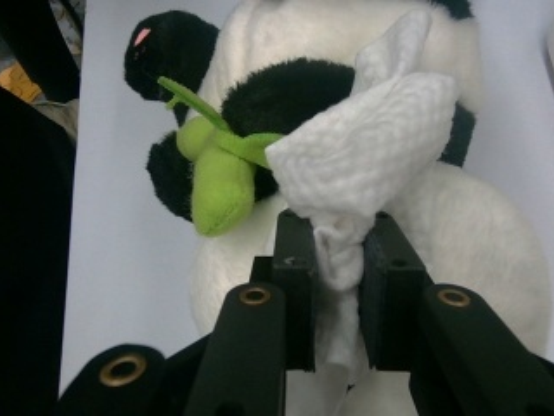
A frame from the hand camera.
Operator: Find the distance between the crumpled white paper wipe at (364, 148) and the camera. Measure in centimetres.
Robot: 7.8
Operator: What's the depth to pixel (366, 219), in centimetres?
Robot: 8.8
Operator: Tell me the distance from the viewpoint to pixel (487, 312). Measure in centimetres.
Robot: 6.3
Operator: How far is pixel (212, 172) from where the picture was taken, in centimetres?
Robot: 12.6
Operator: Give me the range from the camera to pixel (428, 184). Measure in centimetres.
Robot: 10.3
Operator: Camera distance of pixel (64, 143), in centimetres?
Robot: 36.5
